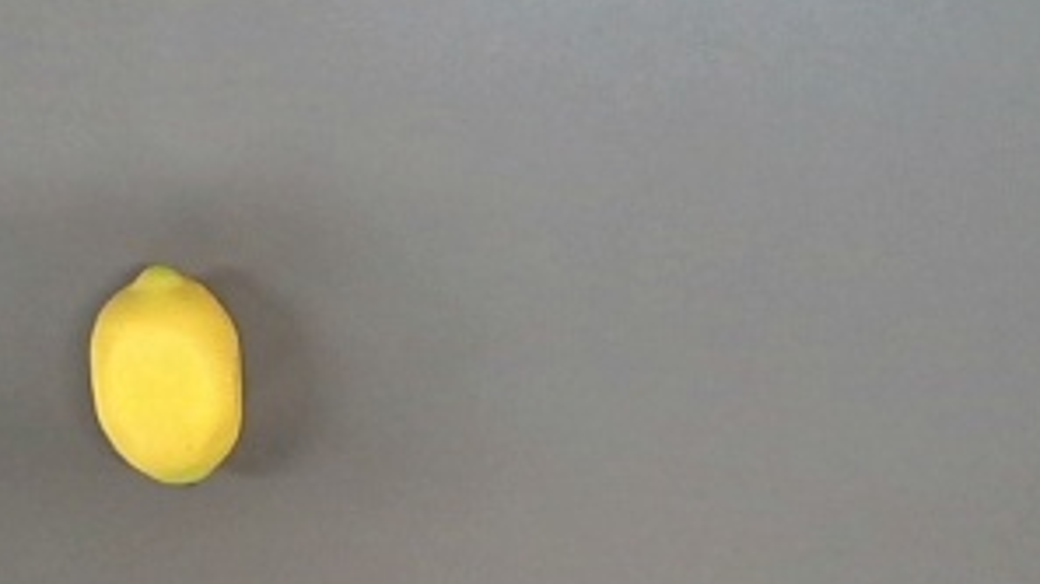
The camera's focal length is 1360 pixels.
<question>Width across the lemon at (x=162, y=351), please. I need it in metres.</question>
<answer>0.060</answer>
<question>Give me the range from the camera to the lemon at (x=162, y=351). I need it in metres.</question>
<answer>0.545</answer>
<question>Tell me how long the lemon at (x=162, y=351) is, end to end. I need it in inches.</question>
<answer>3.5</answer>
